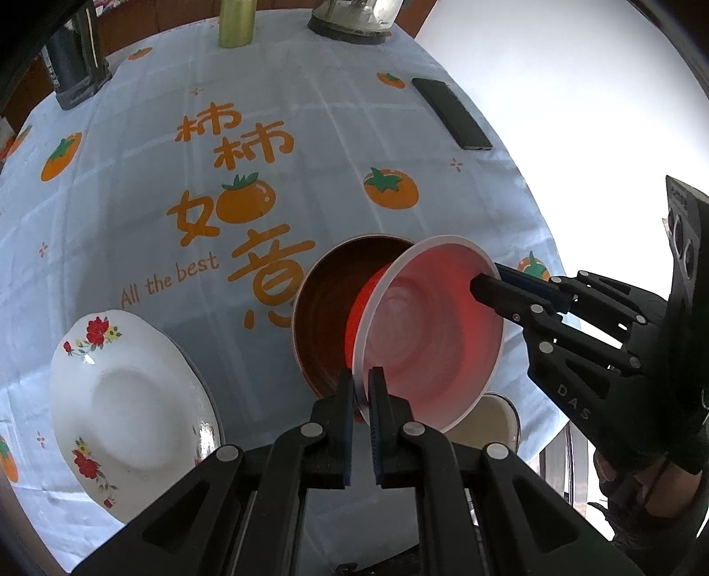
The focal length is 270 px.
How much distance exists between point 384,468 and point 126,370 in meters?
0.208

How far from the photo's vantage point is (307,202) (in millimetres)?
239

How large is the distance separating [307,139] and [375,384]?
263 millimetres

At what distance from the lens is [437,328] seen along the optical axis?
184 mm

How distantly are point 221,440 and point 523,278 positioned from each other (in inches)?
8.61

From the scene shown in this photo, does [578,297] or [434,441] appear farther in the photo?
[578,297]

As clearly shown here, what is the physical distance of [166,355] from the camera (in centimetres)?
14.9

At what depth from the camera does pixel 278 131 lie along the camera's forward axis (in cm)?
24.4

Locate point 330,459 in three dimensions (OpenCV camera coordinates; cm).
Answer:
(-0.8, 4.4, 6.9)

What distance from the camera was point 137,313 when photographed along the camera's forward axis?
0.585 feet

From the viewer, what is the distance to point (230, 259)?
210 mm

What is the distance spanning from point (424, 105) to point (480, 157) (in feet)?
0.377

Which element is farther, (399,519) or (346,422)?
(399,519)

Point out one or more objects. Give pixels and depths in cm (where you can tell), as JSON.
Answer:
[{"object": "floral plate", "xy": [129, 407]}, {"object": "brown bowl", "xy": [328, 310], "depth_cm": 17.9}, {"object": "bench", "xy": [310, 155], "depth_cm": 24.9}, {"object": "pink bowl", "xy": [434, 337], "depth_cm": 18.4}]

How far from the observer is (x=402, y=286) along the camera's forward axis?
0.577ft

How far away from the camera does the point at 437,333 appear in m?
0.184

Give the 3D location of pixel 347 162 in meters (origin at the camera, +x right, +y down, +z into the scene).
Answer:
(-0.011, -0.150, 0.259)
